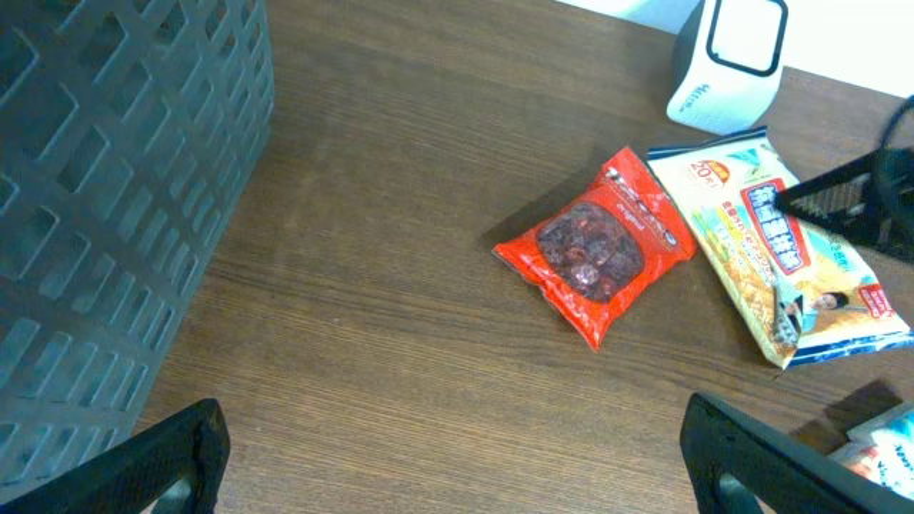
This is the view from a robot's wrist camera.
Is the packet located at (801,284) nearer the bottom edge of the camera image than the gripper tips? no
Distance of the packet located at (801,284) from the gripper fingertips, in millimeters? 419 mm
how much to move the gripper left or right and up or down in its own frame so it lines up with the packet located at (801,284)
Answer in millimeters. right by 294 mm, then down by 121 mm
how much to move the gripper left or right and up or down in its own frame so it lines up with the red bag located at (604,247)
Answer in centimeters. right by 12.1 cm, then down by 8.9 cm
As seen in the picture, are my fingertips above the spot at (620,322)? no
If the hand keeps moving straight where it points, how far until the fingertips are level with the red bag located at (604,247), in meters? 0.278 m
